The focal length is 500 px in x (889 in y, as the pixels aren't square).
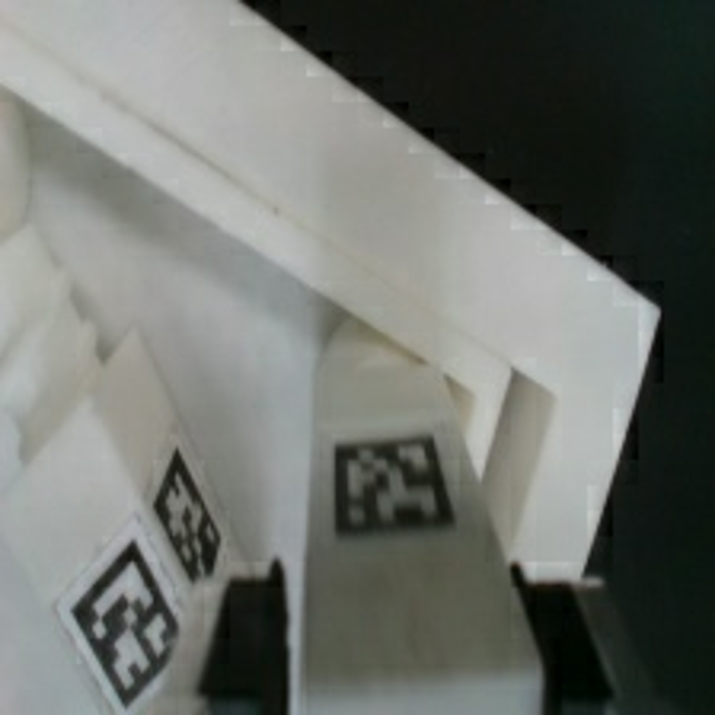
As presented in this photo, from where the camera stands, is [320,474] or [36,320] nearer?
[320,474]

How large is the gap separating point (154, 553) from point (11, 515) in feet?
0.11

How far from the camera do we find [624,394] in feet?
0.43

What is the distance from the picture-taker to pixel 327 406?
4.17 inches

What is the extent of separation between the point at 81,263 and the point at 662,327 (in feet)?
0.57

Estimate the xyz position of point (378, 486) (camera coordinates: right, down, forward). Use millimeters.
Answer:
(3, 12, 83)

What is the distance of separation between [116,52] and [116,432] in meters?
0.05

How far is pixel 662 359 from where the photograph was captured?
16.0 cm

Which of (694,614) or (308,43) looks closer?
(308,43)

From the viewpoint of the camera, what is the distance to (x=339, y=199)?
4.59 inches

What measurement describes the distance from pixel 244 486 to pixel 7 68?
8.5 cm

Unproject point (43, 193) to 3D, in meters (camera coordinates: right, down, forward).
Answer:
(-0.087, -0.024, 0.137)

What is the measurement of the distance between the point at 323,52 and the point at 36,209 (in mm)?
82

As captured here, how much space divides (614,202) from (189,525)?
5.23 inches

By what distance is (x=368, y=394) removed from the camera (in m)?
0.12

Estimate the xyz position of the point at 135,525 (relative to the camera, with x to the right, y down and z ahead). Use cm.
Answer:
(-5.5, 2.4, 12.3)

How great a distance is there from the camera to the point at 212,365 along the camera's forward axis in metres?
0.15

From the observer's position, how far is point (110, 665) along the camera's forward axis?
0.13 metres

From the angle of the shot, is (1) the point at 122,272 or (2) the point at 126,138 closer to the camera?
(2) the point at 126,138

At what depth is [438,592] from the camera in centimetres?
6.8

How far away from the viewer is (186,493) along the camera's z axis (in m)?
0.14

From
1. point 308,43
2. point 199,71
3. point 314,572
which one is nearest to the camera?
point 314,572

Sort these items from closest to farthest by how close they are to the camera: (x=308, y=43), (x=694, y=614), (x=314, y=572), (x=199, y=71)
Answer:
(x=314, y=572)
(x=199, y=71)
(x=308, y=43)
(x=694, y=614)
